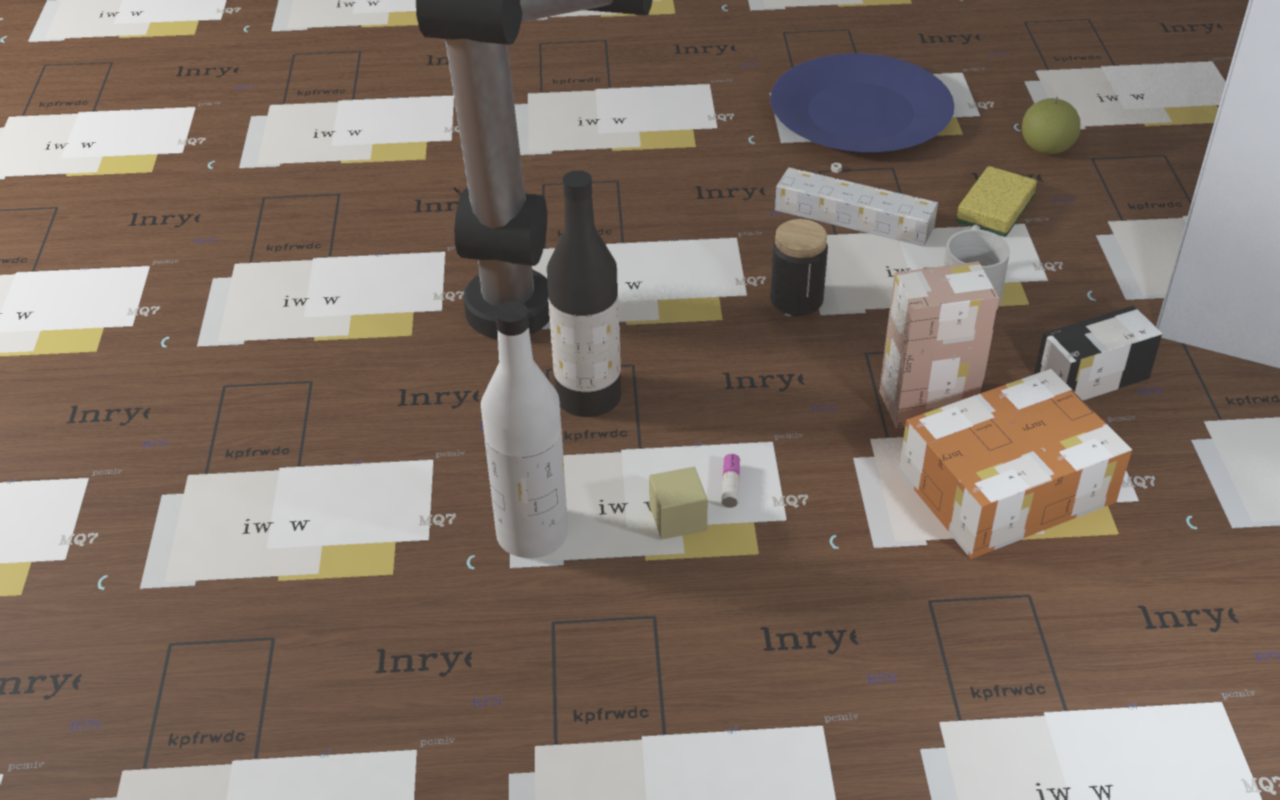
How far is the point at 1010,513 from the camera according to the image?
1533 mm

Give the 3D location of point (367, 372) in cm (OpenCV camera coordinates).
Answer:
(-32.2, -3.2, 178.1)

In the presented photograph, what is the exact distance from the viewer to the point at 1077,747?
138.9 cm

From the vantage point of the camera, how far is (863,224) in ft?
6.426

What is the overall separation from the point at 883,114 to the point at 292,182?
83.8 centimetres

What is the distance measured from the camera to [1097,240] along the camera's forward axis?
6.386 feet

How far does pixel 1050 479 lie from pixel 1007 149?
0.723 meters

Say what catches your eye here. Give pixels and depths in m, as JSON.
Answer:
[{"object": "battery", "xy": [730, 480], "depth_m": 1.618}, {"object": "plate", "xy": [862, 102], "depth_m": 2.188}]

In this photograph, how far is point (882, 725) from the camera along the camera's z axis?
1.409 metres

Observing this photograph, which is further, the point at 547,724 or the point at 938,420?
the point at 938,420

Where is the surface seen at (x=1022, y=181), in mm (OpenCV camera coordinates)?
(506, -289, 1999)

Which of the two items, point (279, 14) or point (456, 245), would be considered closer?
point (456, 245)

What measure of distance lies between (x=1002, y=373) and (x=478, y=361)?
0.616m

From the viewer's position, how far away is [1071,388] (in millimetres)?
1703

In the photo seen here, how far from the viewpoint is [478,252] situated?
1.750 meters

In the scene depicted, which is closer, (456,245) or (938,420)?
(938,420)

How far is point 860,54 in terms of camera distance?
2253mm

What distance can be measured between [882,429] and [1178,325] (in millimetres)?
393
